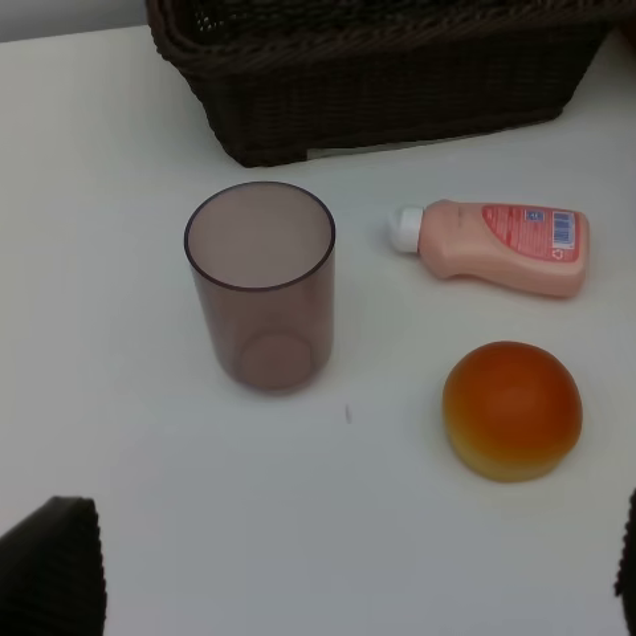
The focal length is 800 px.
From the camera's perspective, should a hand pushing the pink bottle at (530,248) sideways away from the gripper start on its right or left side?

left

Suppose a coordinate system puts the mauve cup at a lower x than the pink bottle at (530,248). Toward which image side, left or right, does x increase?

right

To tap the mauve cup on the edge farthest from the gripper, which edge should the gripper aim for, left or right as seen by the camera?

left

